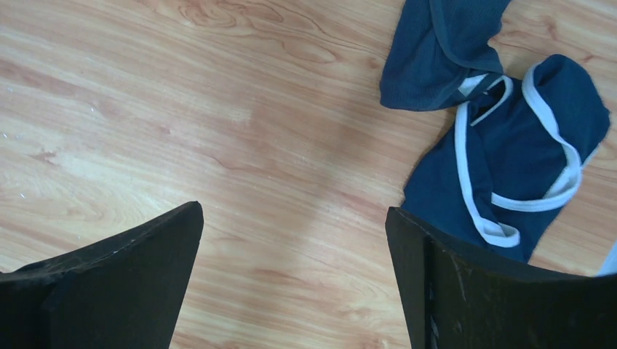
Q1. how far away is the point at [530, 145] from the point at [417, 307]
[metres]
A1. around 0.207m

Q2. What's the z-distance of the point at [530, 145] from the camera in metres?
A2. around 0.243m

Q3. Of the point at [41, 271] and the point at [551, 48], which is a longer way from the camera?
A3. the point at [551, 48]

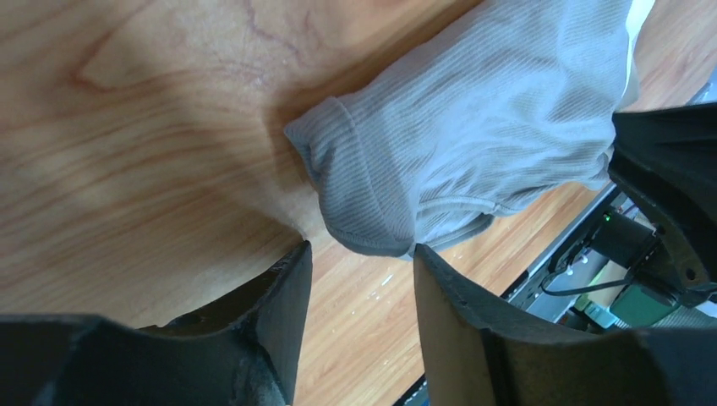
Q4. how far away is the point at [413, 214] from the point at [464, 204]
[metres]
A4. around 0.069m

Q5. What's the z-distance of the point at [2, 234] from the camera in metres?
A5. around 0.082m

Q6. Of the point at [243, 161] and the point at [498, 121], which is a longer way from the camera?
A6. the point at [498, 121]

